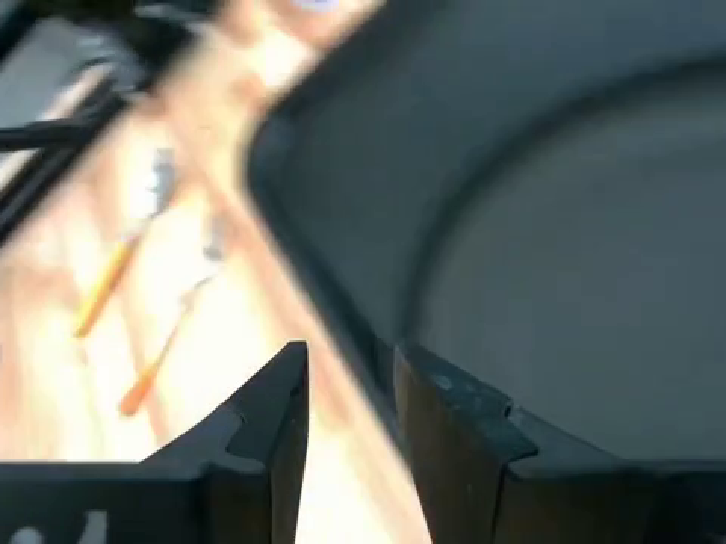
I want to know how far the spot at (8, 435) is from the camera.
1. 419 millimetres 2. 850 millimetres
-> 1. 419 millimetres
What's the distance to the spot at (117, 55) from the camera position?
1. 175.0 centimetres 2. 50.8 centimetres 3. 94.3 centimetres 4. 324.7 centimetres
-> 2. 50.8 centimetres
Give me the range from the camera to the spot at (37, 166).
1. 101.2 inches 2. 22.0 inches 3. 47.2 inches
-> 2. 22.0 inches
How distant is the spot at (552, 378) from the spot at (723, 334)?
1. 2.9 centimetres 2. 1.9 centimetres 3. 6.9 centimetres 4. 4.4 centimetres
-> 3. 6.9 centimetres
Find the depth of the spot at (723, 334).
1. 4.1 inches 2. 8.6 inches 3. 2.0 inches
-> 2. 8.6 inches
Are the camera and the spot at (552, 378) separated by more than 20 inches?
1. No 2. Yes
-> 1. No
